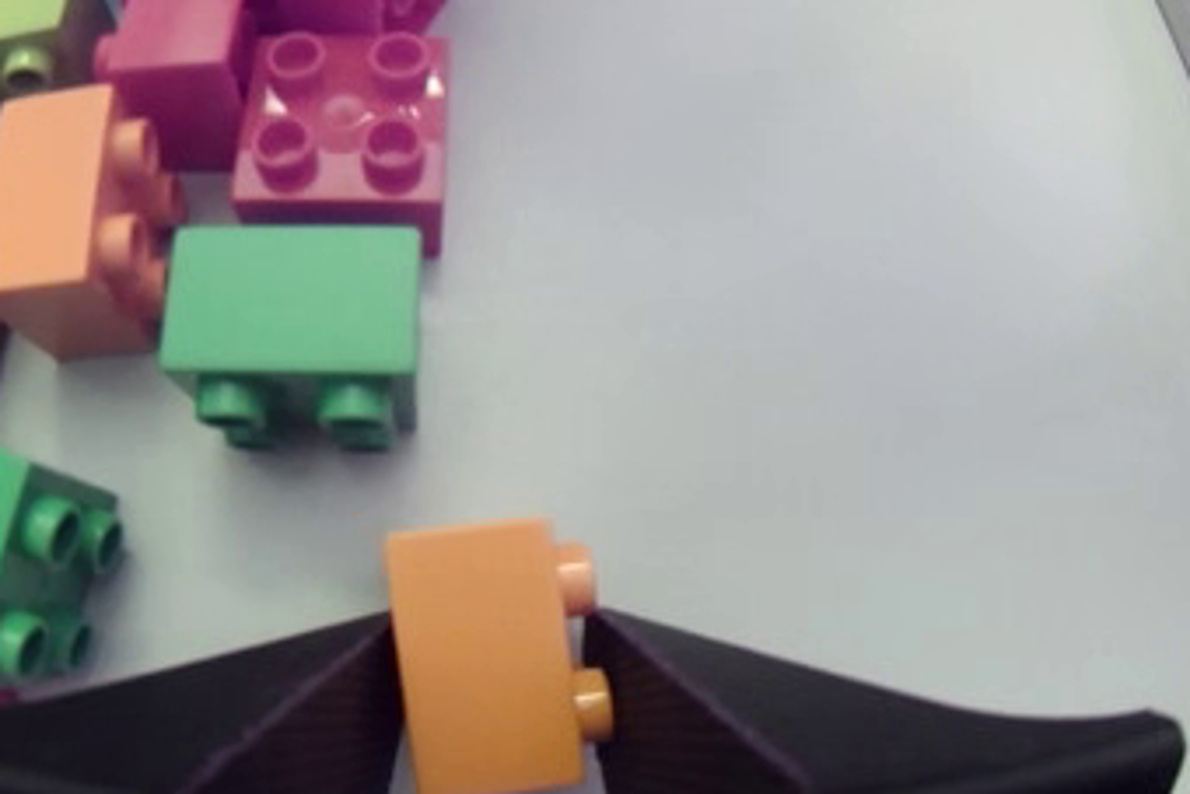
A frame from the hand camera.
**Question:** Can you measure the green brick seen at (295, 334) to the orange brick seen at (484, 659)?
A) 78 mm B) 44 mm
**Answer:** B

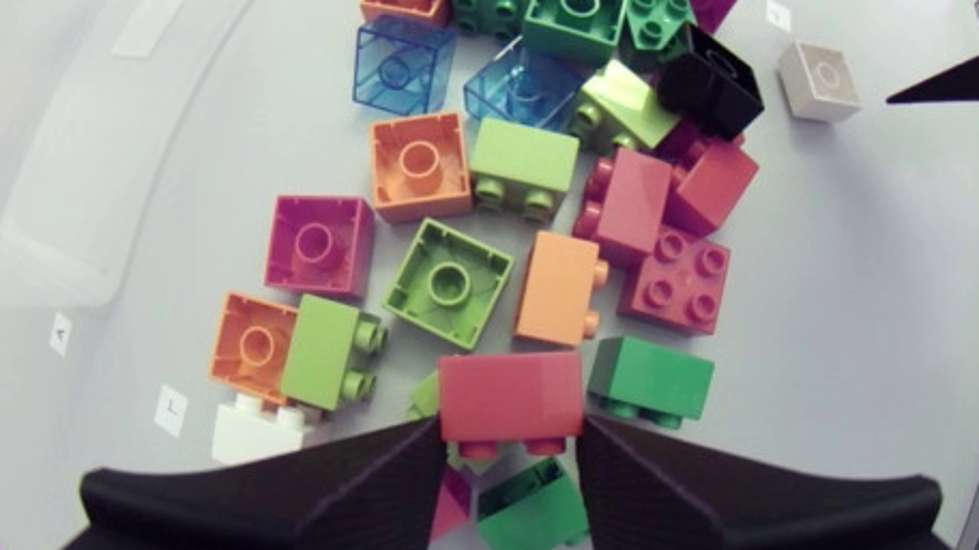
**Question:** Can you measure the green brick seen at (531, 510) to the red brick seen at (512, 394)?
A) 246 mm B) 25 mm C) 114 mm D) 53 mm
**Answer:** D

